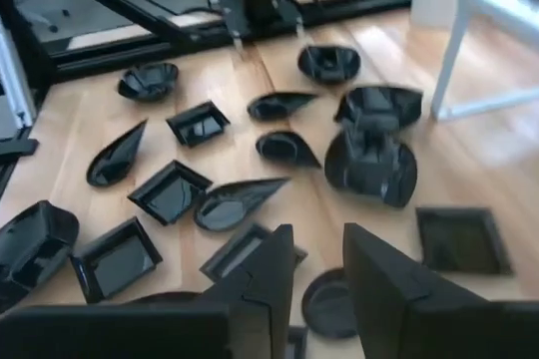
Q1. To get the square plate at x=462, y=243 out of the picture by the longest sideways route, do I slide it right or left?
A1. left

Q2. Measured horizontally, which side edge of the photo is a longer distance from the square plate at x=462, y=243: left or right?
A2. left

